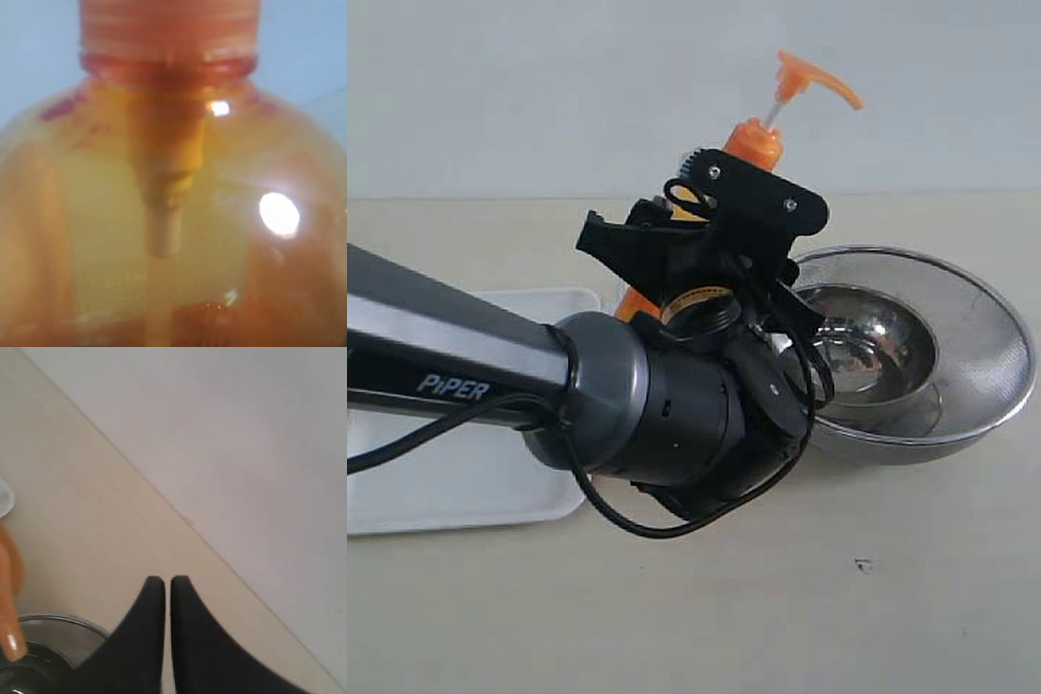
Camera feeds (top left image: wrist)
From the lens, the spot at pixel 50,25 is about 0.343 metres away.
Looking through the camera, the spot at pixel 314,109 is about 0.421 metres away.
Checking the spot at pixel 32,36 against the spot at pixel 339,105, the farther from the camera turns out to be the spot at pixel 339,105.
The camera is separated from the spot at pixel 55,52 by 0.358 metres.
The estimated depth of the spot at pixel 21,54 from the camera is 0.353 metres.
